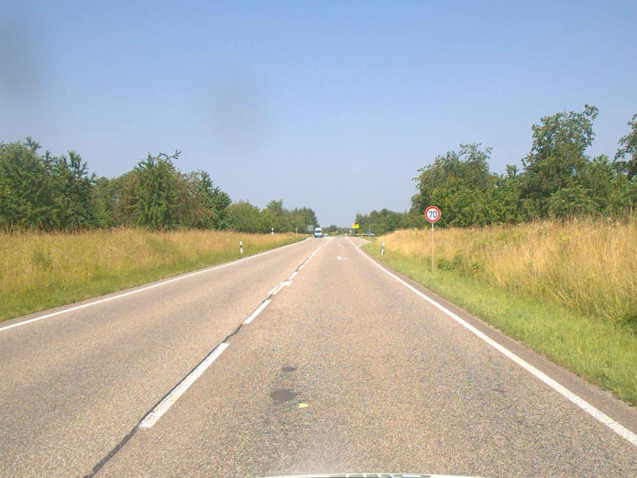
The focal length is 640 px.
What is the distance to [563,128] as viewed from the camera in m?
52.2

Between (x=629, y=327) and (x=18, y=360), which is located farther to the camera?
(x=629, y=327)

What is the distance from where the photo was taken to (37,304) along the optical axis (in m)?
13.5

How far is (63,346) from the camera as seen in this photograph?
9167 mm

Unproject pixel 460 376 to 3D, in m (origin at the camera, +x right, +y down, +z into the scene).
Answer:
(1.59, 1.46, 7.14)

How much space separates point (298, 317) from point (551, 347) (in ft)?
17.0

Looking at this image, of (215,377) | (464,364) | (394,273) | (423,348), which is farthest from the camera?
(394,273)

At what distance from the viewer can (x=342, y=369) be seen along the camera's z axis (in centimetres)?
756

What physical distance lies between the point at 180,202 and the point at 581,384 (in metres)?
66.0

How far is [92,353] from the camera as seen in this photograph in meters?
8.66

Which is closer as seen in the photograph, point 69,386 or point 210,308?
point 69,386

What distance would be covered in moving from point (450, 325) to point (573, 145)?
42.7 metres

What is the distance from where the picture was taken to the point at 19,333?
34.2 ft

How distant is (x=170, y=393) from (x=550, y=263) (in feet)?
36.7

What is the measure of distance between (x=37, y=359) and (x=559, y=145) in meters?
49.5

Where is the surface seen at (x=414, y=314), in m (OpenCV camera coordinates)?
(1.89, 1.42, 12.62)

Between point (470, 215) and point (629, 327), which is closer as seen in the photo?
point (629, 327)

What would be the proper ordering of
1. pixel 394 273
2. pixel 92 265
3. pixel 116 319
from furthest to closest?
pixel 394 273 > pixel 92 265 > pixel 116 319

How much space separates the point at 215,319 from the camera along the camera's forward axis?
1214cm

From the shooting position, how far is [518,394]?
628 centimetres

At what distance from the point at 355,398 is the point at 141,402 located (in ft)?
6.65

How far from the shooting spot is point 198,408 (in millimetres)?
5873

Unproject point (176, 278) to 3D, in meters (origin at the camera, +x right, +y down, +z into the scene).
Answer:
(-5.09, 1.34, 23.33)
